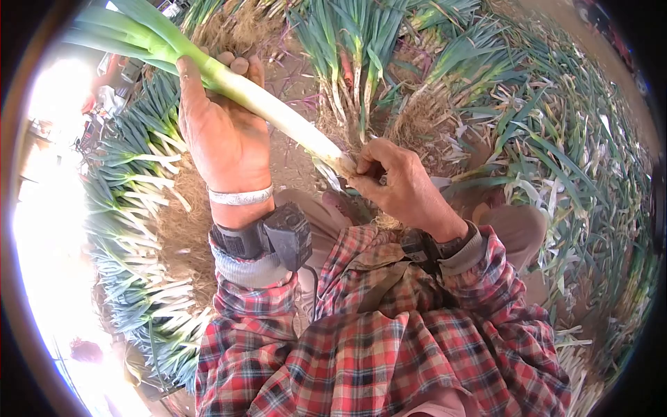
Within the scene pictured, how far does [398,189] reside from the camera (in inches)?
8.93

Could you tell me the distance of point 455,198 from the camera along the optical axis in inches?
30.47

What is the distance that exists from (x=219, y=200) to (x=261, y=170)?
4.2cm

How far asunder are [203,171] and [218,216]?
0.048 metres

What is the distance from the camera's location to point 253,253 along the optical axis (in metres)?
0.185

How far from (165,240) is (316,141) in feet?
2.953

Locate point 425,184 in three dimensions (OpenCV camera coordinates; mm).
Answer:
(92, -24, 226)

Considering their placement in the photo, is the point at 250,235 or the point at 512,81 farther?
the point at 512,81

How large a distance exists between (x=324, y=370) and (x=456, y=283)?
189mm

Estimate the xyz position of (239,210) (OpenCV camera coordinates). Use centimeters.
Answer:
(-8.6, 0.4, 16.4)

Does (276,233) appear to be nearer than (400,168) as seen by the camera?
Yes

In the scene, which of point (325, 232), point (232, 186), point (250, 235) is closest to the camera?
point (232, 186)

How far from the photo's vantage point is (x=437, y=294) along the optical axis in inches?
11.62

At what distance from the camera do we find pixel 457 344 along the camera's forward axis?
0.565 feet

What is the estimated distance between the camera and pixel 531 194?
1.941 ft

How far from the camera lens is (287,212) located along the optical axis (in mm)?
168

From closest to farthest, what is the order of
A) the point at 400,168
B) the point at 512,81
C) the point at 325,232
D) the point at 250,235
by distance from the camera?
1. the point at 250,235
2. the point at 400,168
3. the point at 325,232
4. the point at 512,81

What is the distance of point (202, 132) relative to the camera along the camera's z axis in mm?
122

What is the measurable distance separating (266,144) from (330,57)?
862mm

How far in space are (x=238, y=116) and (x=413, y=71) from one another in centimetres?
97.2

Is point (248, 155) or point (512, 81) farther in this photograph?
point (512, 81)

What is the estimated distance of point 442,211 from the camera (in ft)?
0.728

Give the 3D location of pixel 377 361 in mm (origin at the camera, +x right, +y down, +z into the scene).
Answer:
(33, 143, 157)
